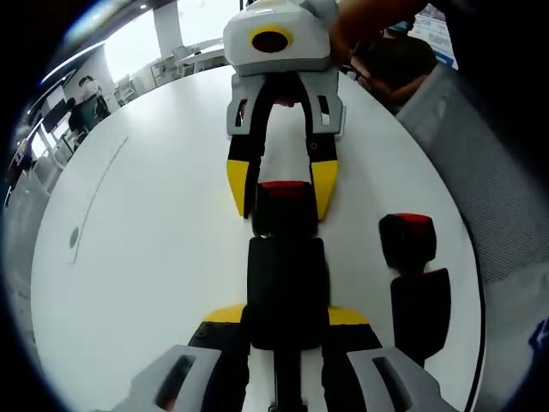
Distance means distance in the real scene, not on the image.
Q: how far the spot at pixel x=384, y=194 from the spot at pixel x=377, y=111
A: 0.216 metres
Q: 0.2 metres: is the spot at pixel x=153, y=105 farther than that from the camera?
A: yes
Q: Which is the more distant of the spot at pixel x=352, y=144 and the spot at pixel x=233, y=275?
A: the spot at pixel x=352, y=144
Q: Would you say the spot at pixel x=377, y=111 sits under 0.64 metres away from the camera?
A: yes
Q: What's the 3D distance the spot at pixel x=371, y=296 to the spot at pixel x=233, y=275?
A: 0.114 metres
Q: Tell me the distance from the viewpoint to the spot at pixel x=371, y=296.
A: 0.126 metres
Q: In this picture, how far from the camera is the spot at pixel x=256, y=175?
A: 0.156 metres
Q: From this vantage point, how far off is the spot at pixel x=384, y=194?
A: 0.174 metres
